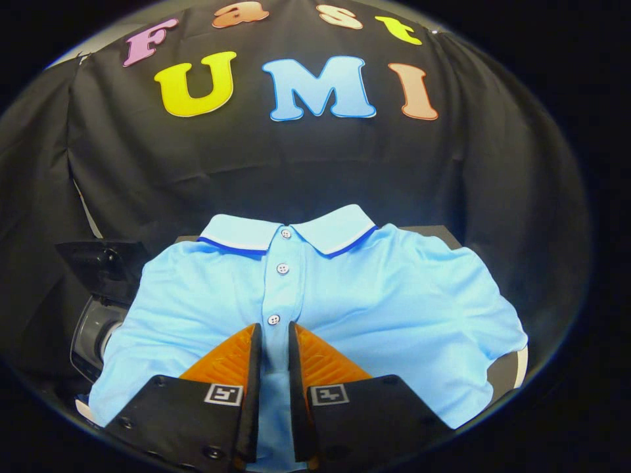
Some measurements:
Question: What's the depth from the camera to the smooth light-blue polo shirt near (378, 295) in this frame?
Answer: 169 mm

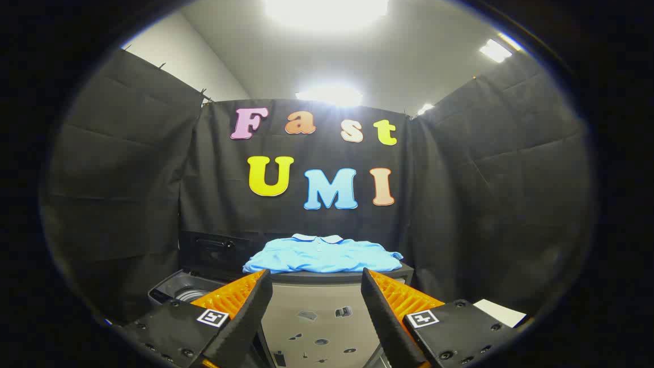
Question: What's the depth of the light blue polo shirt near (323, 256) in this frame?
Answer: 465 mm

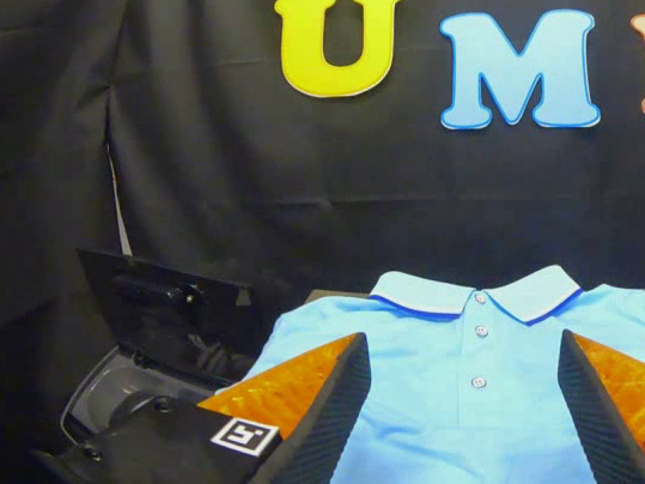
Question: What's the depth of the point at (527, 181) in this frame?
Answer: 757 mm

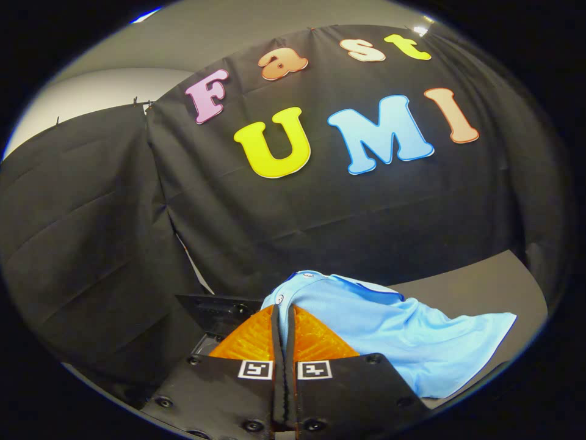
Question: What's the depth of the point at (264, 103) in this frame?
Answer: 748 mm

